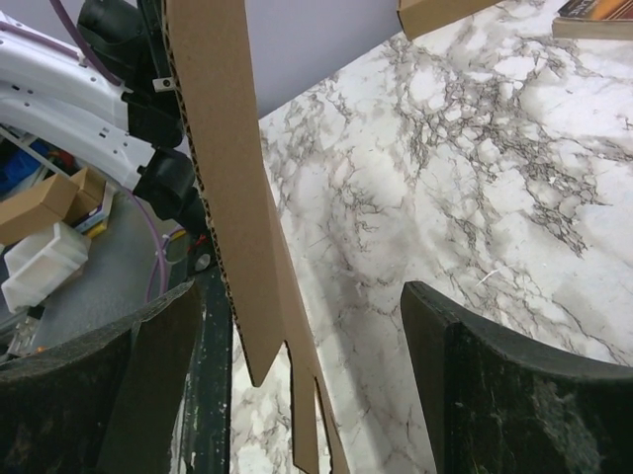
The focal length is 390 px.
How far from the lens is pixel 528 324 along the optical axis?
319mm

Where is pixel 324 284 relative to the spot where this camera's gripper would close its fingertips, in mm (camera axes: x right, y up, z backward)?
(14, -36, -309)

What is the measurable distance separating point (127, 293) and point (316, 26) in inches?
23.36

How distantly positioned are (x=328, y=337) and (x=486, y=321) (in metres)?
0.33

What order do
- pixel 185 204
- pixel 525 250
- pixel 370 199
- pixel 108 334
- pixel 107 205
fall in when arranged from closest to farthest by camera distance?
pixel 108 334 < pixel 525 250 < pixel 370 199 < pixel 185 204 < pixel 107 205

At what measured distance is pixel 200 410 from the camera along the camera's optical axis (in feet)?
1.47

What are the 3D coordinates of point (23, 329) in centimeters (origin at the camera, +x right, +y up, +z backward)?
(-61.5, -18.9, -80.1)

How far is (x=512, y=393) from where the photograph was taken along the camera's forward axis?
0.06 m

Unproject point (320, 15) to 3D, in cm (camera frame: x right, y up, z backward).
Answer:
(0.5, 40.9, -70.6)

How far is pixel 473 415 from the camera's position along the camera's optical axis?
8.1cm

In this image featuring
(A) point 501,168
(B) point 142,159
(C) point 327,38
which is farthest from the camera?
(C) point 327,38

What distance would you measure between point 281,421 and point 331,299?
0.14 m

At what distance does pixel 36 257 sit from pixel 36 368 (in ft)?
2.75

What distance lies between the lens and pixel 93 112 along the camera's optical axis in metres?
0.45

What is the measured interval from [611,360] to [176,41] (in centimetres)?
33.5

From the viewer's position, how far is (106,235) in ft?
2.84

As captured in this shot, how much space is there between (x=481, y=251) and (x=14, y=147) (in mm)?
2852

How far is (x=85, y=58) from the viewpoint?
423 millimetres

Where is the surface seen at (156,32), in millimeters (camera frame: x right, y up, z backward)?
(-134, 172, -321)

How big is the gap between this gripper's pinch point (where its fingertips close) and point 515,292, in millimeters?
263

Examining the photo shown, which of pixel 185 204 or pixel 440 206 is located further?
pixel 185 204

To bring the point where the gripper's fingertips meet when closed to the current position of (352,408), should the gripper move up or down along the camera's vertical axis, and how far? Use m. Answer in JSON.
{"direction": "down", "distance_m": 0.138}

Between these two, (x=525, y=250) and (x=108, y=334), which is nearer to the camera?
(x=108, y=334)

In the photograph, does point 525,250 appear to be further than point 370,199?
No

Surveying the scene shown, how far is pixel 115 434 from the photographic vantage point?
8.1cm

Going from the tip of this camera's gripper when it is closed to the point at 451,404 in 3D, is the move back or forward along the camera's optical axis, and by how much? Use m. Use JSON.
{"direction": "back", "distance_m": 0.056}

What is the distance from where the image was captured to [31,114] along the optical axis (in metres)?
0.46
